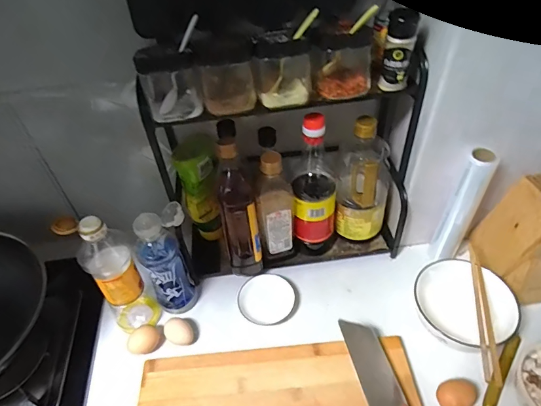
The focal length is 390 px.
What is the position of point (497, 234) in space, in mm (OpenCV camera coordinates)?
(387, 54, 663)

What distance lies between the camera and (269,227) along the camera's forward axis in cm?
67.2

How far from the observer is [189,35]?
496 mm

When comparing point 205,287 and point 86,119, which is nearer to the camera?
point 205,287

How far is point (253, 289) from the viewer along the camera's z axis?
2.315 feet

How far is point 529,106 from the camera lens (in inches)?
21.77

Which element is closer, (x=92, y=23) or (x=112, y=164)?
(x=92, y=23)

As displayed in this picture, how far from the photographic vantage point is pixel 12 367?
61.7 cm

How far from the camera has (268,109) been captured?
53.5 cm

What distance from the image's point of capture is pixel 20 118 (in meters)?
0.944

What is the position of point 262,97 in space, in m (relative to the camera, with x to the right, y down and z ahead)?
(-0.010, -0.142, 0.524)

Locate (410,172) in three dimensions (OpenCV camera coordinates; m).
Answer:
(0.229, -0.050, 0.636)

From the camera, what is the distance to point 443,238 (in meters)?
0.697

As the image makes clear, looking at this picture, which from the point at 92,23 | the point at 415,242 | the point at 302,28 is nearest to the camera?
the point at 302,28

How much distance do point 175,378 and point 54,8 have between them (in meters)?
0.807

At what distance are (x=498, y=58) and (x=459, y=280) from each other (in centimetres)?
33.9

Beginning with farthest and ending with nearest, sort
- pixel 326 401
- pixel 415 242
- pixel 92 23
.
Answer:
pixel 92 23 → pixel 415 242 → pixel 326 401

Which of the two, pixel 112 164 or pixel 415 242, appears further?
pixel 112 164

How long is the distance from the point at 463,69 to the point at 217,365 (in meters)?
0.552

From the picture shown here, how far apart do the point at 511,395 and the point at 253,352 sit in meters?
0.389

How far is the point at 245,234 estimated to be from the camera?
661mm

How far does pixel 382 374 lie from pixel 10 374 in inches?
22.65

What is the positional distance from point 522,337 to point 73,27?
1123mm
